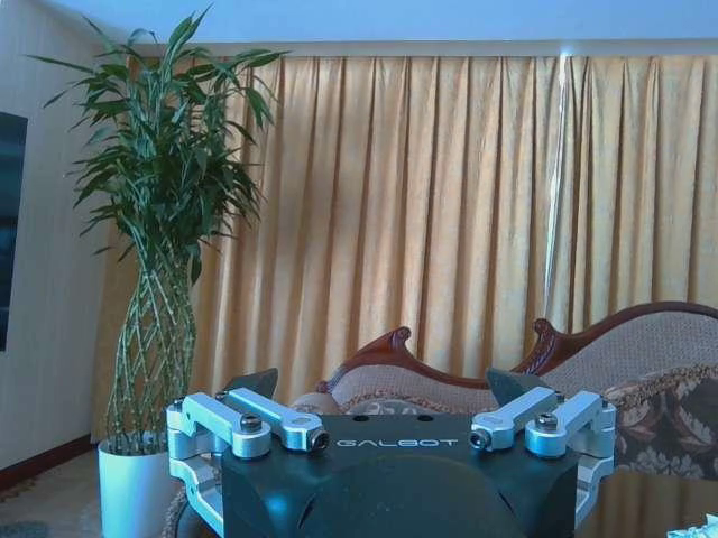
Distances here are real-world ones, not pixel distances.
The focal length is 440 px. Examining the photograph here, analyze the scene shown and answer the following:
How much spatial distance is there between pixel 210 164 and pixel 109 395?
5.180 feet

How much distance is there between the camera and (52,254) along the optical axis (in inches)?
88.85

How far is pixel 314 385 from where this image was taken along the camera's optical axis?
2.449 metres

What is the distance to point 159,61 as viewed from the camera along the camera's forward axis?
97.88 inches

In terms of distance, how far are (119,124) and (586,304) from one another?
2334 millimetres

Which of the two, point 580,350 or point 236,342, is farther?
point 236,342

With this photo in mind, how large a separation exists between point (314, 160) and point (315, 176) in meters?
0.091

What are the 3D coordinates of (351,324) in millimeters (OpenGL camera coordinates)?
(-51, -274, -2446)

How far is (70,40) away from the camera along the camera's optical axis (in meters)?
2.255

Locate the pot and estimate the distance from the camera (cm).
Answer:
(129,493), 171.2 cm

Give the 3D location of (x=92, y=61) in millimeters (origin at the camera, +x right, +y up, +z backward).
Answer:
(-1465, 1170, -2390)

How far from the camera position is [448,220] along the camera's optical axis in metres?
2.372

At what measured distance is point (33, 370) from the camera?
7.201 feet

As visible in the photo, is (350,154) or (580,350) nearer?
(580,350)

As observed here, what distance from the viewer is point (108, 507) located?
1727 mm

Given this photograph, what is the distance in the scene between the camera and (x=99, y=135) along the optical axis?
1.635 m

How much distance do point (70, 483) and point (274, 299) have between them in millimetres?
1333
